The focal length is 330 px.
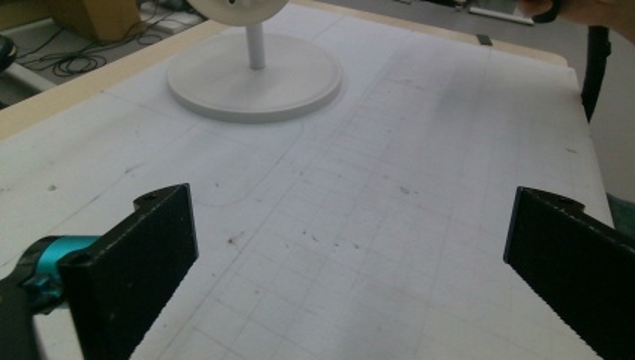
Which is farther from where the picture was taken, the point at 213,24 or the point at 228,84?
the point at 213,24

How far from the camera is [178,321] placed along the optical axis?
7.42 inches

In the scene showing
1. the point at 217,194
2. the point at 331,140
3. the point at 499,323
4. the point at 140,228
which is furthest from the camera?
the point at 331,140

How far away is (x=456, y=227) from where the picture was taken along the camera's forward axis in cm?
25.1

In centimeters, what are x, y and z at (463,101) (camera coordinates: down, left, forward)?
(-9.5, -17.6, 39.1)

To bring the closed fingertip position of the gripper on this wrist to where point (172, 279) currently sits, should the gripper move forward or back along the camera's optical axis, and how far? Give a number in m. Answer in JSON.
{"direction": "back", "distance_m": 0.034}

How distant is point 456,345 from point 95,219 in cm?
25.7

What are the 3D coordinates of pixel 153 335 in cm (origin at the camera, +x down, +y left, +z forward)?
(8.8, 9.3, 18.2)

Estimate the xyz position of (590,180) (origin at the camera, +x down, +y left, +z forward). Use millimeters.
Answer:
(1, -256, 302)

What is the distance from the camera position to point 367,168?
29.3 centimetres

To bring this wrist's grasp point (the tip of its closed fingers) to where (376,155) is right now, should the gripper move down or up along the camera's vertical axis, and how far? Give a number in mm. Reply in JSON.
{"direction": "up", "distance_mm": 31}

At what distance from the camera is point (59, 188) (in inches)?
10.03

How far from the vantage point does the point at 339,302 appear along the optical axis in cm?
20.3

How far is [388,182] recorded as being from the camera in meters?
0.28

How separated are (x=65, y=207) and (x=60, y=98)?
17.2cm

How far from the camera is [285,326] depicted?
191mm

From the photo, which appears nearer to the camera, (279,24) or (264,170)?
(264,170)

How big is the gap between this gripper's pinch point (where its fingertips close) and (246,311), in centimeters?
12.1

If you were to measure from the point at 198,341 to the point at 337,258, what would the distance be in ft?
0.32

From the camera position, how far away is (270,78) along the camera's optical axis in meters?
0.38

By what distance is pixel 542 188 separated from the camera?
0.29 m

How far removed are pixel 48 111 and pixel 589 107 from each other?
636 millimetres

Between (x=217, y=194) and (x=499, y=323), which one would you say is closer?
(x=499, y=323)

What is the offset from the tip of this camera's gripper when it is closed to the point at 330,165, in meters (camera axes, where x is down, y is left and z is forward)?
(-0.020, -0.002, 0.179)

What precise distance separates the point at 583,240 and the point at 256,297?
174mm

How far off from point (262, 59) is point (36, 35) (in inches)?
89.49

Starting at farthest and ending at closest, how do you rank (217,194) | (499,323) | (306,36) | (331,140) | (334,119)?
(306,36) → (334,119) → (331,140) → (217,194) → (499,323)
